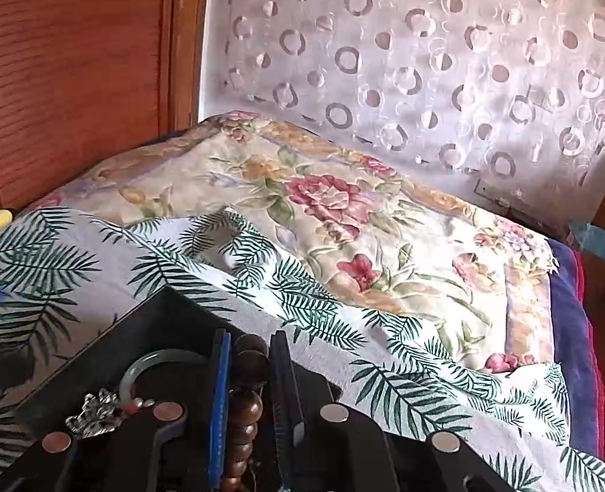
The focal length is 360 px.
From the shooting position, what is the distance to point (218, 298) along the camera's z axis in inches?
11.51

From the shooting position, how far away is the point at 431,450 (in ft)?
0.23

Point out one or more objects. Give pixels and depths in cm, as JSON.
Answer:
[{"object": "wooden wardrobe door", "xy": [17, 32], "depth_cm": 52.9}, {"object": "box", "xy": [158, 321], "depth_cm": 21.9}]

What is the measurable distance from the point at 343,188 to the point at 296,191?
169 millimetres

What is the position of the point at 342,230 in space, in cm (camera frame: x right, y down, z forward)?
(10.3, -4.0, 91.9)

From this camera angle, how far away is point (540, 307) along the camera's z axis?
834 mm

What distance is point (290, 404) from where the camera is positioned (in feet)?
0.28

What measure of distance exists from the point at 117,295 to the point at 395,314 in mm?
521

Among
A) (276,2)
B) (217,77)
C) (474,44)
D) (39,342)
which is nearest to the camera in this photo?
(39,342)

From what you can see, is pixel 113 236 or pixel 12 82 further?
pixel 12 82

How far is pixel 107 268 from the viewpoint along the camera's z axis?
0.963 feet

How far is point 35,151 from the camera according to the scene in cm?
73.4

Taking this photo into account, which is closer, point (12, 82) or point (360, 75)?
point (12, 82)

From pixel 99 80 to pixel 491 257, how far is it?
4.131 feet

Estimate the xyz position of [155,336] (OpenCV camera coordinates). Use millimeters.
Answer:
(-97, 61, 221)

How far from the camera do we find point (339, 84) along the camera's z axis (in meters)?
1.83

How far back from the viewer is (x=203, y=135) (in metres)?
1.15

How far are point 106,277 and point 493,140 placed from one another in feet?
6.25
